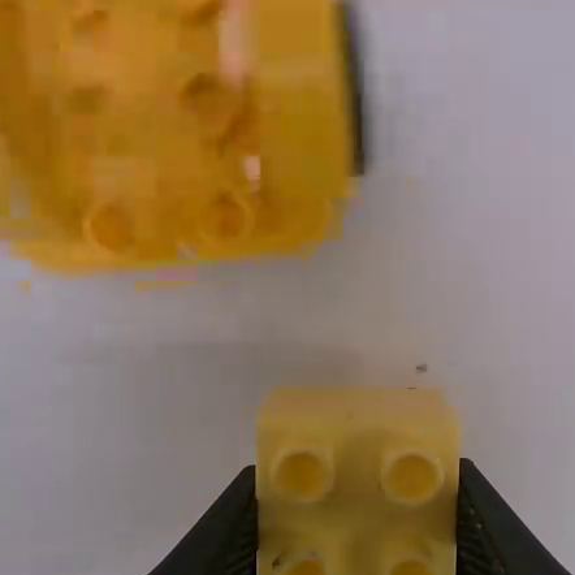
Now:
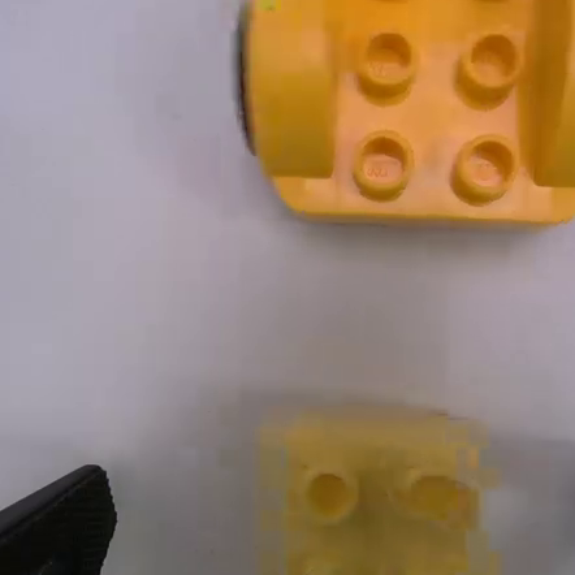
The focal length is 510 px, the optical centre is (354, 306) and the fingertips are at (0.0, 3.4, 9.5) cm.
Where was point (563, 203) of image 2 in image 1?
[308, 228]
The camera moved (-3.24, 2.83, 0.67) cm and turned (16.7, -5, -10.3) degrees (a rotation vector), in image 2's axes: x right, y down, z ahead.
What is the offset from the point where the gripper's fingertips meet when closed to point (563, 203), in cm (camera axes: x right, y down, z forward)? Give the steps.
In image 1: (308, 228)
Lens distortion: small
Without the rotation = (308, 228) rotated by (-16.7, 5, 10.3) degrees = (354, 374)
Disparity in x = 354 - 563 = -209 px
Pixels from centre = 354 - 354 = 0 px
Depth = (focal length * move right - pixels from centre * move ahead) / disparity = (510 * (-3.24) - 0 * 0.67) / (-209) = (-1652.4 - 0) / (-209) = -1652.4 / (-209) = 7.9 cm
Right of the camera = (x - centre x) * depth / focal length = (563 - 354) * 7.9 / 510 = 3.2 cm
Down from the camera = (y - centre y) * depth / focal length = (203 - 306) * 7.9 / 510 = -1.6 cm
From the fingertips = (right, down, depth) - fingertips = (3.2, -1.6, 7.9) - (0.0, 3.4, 9.5) = (3.2, -5.0, -1.6) cm
Between the fingers? no
